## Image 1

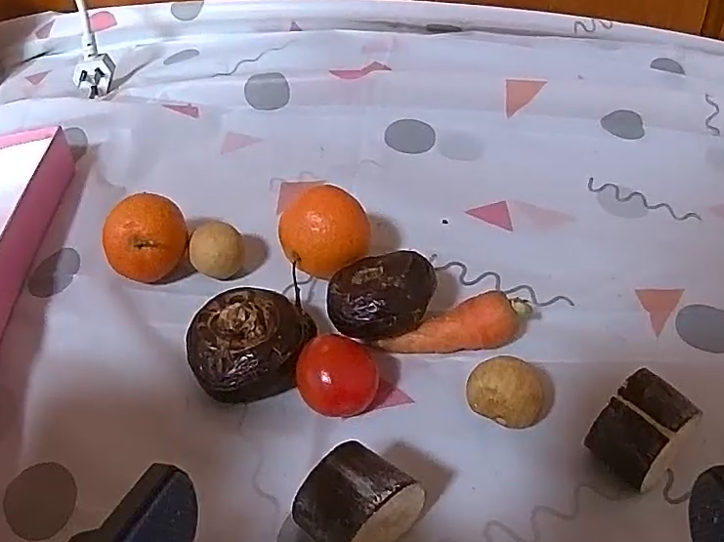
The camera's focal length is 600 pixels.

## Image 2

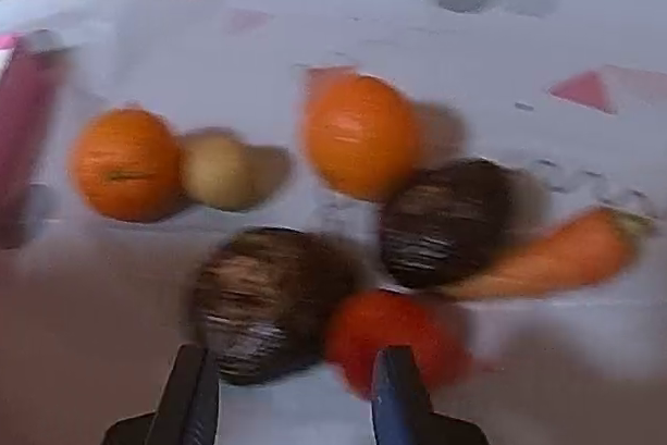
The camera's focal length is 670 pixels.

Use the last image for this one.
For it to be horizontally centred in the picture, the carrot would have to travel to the left.
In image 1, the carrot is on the right.
